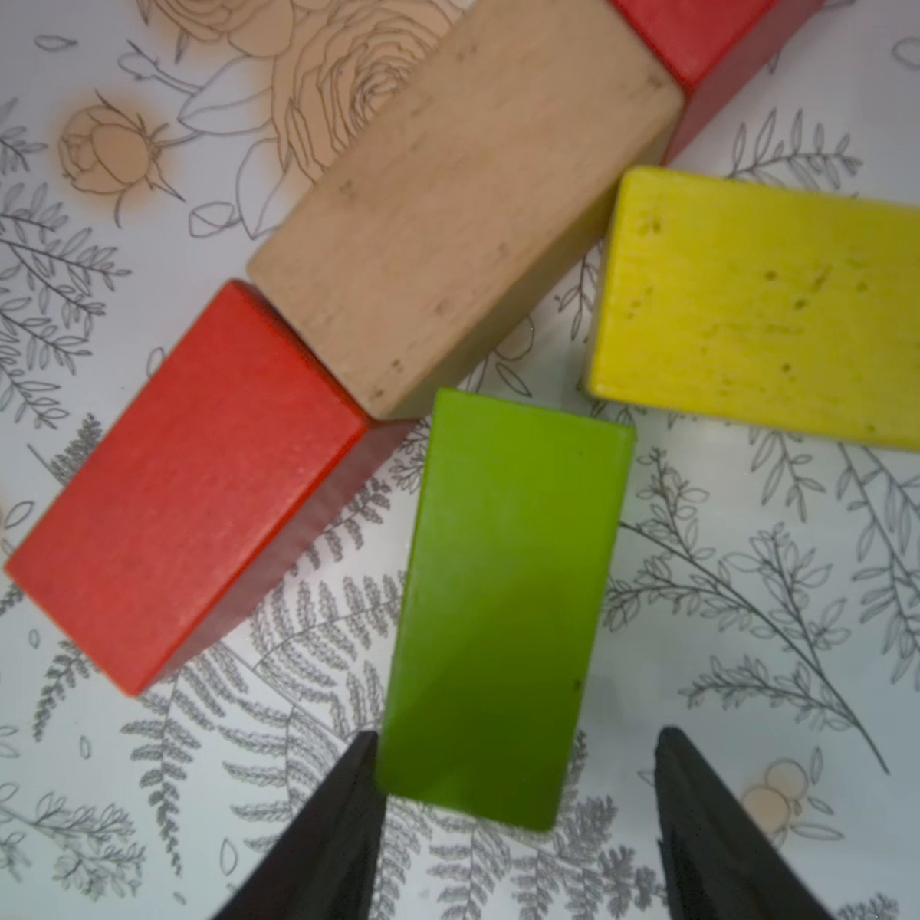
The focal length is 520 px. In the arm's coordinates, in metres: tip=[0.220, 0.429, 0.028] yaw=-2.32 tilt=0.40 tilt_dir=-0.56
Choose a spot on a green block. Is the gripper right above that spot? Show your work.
Green block: pixel (523, 471)
Where the gripper would land: (515, 757)
Gap right in the image ≈ 0.002 m
Gap up in the image ≈ 0.051 m
Image right, in the arm's axes = (cos(yaw), sin(yaw)) = (cos(-2.32), sin(-2.32)) = (-0.681, -0.732)
Image up, in the arm's axes = (-sin(yaw), cos(yaw)) = (0.732, -0.681)
Move = gap right · image right + gap up · image up = 0.002 · (-0.681, -0.732) + 0.051 · (0.732, -0.681) = (0.036, -0.036) m
Goal = tip + move = (0.220, 0.429) + (0.036, -0.036) = (0.256, 0.393) m
Length of the move = √(0.036² + (-0.036)²) = 0.051 m
Lined up (within 0.02 m)? 0.051 ≥ 0.02, so no
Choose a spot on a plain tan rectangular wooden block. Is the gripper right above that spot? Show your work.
Plain tan rectangular wooden block: pixel (461, 205)
Where the gripper would land: (515, 757)
Gap right in the image ≈ -0.007 m
Gap up in the image ≈ 0.085 m
Image right, in the arm's axes = (cos(yaw), sin(yaw)) = (cos(-2.32), sin(-2.32)) = (-0.681, -0.732)
Image up, in the arm's axes = (-sin(yaw), cos(yaw)) = (0.732, -0.681)
Move = gap right · image right + gap up · image up = -0.007 · (-0.681, -0.732) + 0.085 · (0.732, -0.681) = (0.067, -0.053) m
Goal = tip + move = (0.220, 0.429) + (0.067, -0.053) = (0.287, 0.376) m
Length of the move = √(0.067² + (-0.053)²) = 0.085 m
Lined up (within 0.02 m)? 0.085 ≥ 0.02, so no
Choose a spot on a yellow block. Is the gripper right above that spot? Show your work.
Yellow block: pixel (819, 314)
Where the gripper would land: (515, 757)
Gap right in the image ≈ 0.042 m
Gap up in the image ≈ 0.071 m
Image right, in the arm's axes = (cos(yaw), sin(yaw)) = (cos(-2.32), sin(-2.32)) = (-0.681, -0.732)
Image up, in the arm's axes = (-sin(yaw), cos(yaw)) = (0.732, -0.681)
Move = gap right · image right + gap up · image up = 0.042 · (-0.681, -0.732) + 0.071 · (0.732, -0.681) = (0.023, -0.079) m
Goal = tip + move = (0.220, 0.429) + (0.023, -0.079) = (0.243, 0.350) m
Length of the move = √(0.023² + (-0.079)²) = 0.082 m
Lined up (within 0.02 m)? 0.082 ≥ 0.02, so no
